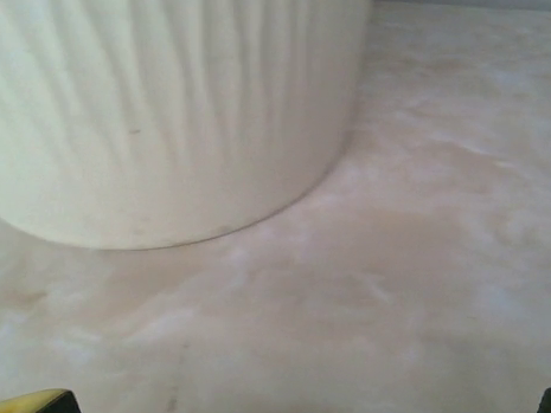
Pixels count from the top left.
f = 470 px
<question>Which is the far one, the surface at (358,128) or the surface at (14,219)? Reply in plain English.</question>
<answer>Of the pair the surface at (358,128) and the surface at (14,219), the one farther out is the surface at (358,128).</answer>
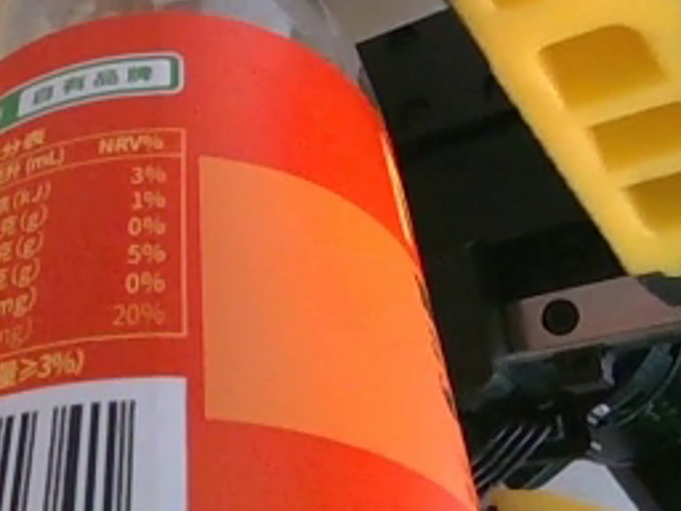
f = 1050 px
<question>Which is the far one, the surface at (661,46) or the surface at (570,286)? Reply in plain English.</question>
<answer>Of the pair the surface at (661,46) and the surface at (570,286), the one farther out is the surface at (570,286).</answer>
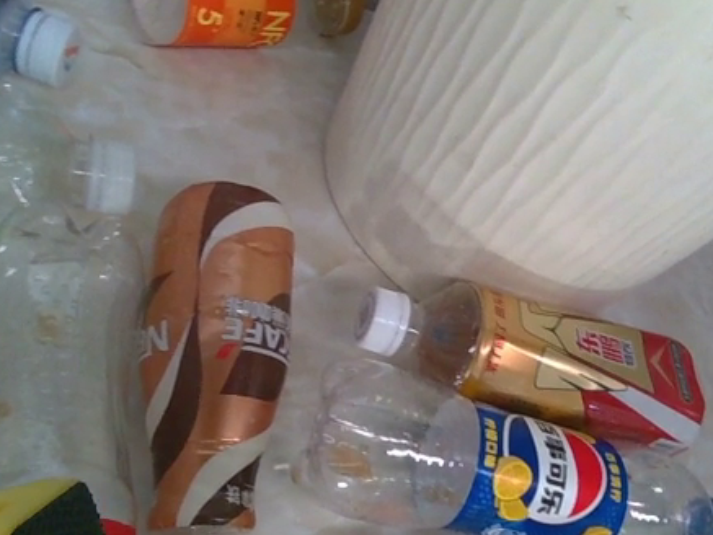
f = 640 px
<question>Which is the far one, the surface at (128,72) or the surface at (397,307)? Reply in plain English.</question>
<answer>Of the pair the surface at (128,72) and the surface at (397,307), the one farther out is the surface at (128,72).</answer>
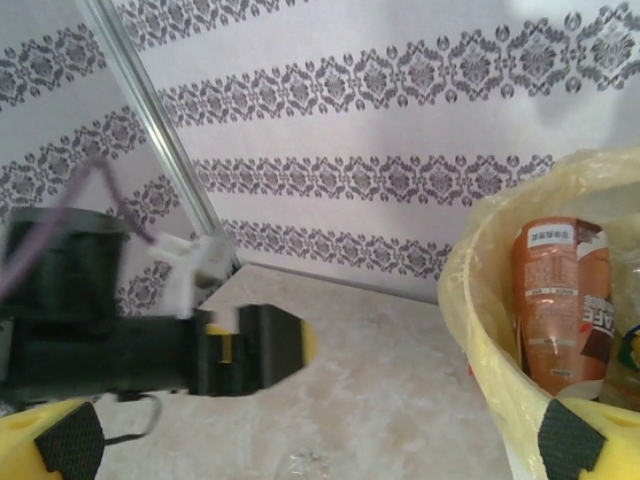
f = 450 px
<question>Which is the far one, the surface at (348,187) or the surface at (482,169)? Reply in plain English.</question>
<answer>Of the pair the surface at (348,187) and the surface at (482,169), the one farther out is the surface at (348,187).</answer>
